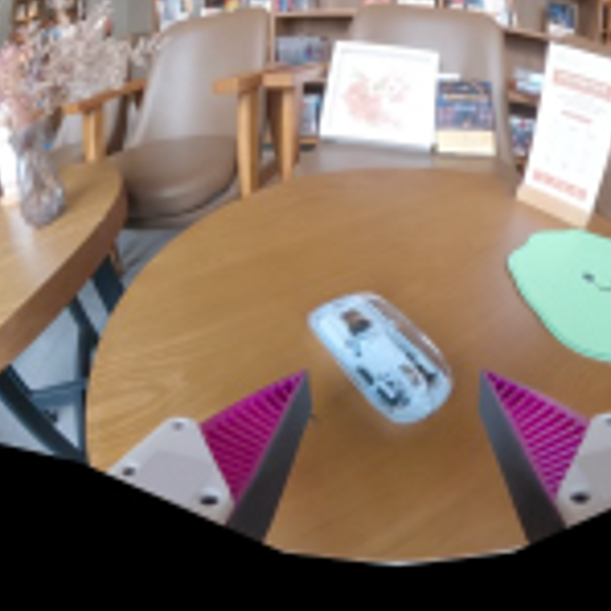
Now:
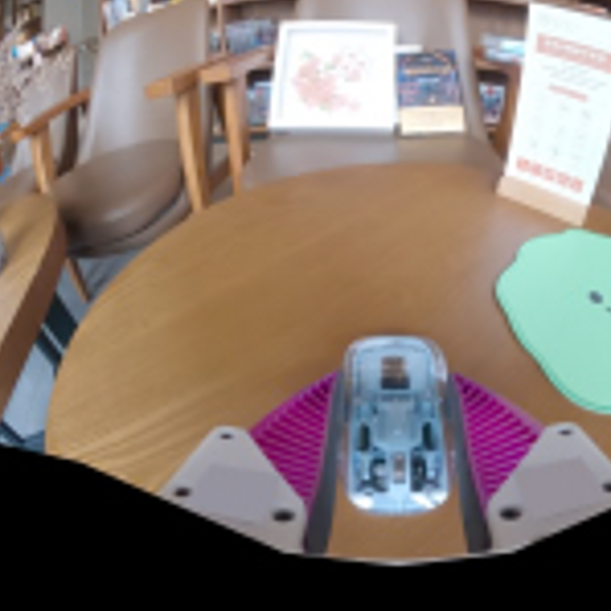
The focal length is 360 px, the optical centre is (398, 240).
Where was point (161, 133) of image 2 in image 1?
[215, 129]
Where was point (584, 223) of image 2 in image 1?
[586, 226]
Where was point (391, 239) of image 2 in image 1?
[427, 221]
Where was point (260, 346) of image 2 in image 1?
[321, 280]
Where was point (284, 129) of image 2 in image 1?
[333, 137]
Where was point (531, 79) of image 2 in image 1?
[547, 106]
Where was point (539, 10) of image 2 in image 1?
[556, 47]
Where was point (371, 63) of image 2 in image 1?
[414, 87]
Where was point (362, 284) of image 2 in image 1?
[403, 248]
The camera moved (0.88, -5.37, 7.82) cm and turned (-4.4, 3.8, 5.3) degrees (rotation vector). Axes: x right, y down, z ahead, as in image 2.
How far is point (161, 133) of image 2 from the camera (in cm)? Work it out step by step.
Same point in image 1: (215, 129)
Lens distortion: too large to triangulate
Depth ≈ 81.3 cm
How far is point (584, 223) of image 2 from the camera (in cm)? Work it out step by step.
Same point in image 1: (586, 226)
Lens distortion: too large to triangulate
Depth ≈ 35.9 cm
